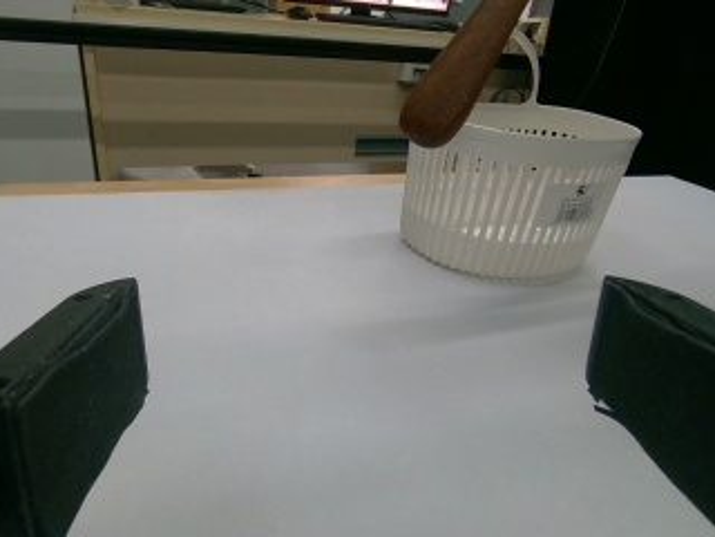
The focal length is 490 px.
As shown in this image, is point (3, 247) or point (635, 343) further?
point (3, 247)

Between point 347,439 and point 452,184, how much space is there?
0.191 m

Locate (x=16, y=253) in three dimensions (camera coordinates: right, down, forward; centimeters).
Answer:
(-22.4, -0.9, 29.8)

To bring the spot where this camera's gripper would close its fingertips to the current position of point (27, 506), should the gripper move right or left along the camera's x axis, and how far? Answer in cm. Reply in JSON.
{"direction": "left", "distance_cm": 4.0}

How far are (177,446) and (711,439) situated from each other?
17.3 cm

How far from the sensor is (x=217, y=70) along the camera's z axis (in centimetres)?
131.9

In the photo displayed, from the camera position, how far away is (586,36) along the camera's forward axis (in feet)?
4.308

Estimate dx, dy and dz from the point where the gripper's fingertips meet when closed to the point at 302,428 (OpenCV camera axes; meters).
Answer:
(-0.023, 0.061, 0.091)

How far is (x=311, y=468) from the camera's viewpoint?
0.188 m

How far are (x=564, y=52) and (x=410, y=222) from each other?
4.178 ft

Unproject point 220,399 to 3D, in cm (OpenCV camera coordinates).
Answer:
(-6.2, 5.9, 21.3)

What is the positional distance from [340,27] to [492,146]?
128.6 cm

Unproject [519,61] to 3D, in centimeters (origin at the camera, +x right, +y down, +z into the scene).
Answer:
(45.7, -58.9, 142.3)

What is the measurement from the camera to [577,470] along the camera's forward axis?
20.6cm

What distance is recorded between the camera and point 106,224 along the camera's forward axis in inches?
13.82

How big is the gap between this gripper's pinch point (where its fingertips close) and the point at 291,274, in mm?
212

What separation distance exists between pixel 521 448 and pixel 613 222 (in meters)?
0.348

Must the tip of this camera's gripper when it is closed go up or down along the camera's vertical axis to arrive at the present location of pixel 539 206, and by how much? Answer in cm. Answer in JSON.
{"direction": "up", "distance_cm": 4.7}

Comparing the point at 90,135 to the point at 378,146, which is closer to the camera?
the point at 90,135

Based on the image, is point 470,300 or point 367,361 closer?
point 367,361

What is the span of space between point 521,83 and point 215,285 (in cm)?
160.1

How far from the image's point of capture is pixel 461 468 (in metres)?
0.199

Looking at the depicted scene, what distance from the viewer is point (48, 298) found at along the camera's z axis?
0.260m

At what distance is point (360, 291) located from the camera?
1.025 ft

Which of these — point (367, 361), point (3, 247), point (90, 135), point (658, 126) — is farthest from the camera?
point (90, 135)

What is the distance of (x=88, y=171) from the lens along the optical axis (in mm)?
1279

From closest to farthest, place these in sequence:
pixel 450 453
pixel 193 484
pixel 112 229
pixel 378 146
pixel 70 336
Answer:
pixel 70 336, pixel 193 484, pixel 450 453, pixel 112 229, pixel 378 146
